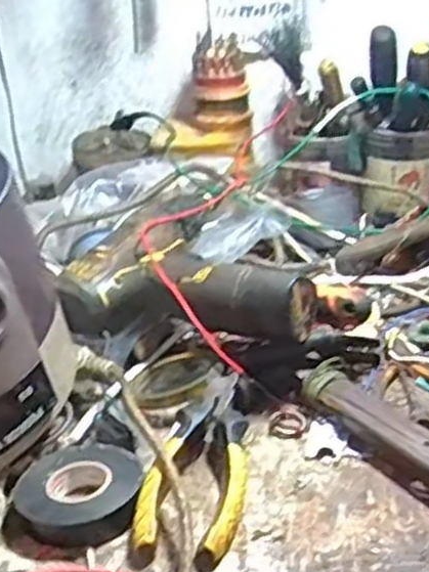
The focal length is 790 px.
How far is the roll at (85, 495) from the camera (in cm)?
47.6
